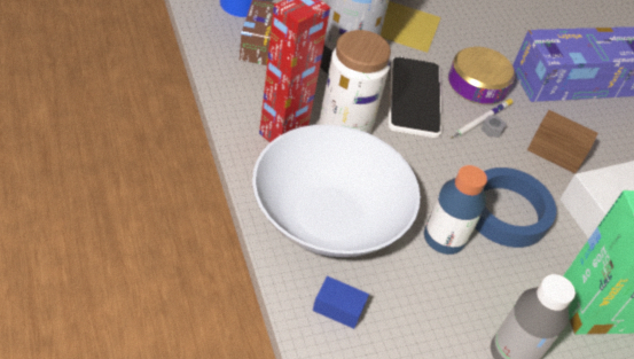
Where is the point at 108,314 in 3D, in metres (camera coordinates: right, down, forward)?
(-0.472, 0.306, 1.698)

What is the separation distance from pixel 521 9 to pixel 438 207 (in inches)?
19.89

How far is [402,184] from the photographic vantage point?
0.854m

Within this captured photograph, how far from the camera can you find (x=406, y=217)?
2.693 feet

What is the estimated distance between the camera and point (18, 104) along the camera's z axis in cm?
208.5

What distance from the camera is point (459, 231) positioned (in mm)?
814

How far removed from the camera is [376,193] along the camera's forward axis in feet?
2.866

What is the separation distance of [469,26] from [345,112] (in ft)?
1.115

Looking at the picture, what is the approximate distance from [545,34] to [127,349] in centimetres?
110.7

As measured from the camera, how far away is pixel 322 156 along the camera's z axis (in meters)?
0.887

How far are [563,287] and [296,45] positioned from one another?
14.09 inches

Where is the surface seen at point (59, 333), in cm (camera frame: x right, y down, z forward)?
(-56.9, 33.9, 165.1)

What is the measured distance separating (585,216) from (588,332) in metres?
0.152

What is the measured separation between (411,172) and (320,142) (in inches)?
4.42

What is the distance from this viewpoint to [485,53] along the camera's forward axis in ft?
3.413

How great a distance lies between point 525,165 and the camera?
3.143 ft

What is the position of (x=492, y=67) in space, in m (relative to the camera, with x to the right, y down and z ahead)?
(0.234, -0.149, 1.023)

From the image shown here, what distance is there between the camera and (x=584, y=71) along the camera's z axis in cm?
101.7
